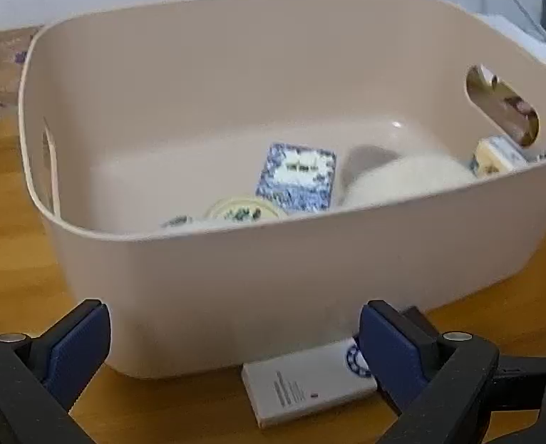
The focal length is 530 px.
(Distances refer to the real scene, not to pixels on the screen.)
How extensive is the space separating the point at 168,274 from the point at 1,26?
0.506 m

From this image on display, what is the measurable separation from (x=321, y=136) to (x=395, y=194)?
0.115 meters

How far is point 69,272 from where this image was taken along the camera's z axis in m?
0.190

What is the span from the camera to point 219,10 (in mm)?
325

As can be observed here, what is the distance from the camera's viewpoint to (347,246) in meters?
0.200

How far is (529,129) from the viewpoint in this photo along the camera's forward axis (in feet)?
1.158

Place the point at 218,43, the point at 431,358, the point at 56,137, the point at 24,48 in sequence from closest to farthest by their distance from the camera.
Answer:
the point at 431,358 → the point at 56,137 → the point at 218,43 → the point at 24,48

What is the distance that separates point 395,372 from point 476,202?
118 millimetres

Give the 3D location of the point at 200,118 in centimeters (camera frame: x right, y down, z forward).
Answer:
(-5.2, -7.4, 37.3)

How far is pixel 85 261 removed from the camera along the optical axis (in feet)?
0.575

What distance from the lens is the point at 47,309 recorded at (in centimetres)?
27.8

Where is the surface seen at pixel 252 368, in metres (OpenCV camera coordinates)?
(-0.009, 0.071, 0.250)

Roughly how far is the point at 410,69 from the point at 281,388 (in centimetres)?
27.0

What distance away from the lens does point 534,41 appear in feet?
1.438

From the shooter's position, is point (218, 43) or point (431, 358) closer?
point (431, 358)

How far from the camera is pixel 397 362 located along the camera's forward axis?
0.116 meters

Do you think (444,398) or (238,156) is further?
(238,156)

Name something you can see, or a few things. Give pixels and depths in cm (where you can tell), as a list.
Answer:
- round tin [244, 208]
- blue-and-white patterned packet [298, 176]: 34.1 cm
- beige plastic bin [310, 258]: 19.8 cm
- flat white box [307, 388]: 24.7 cm
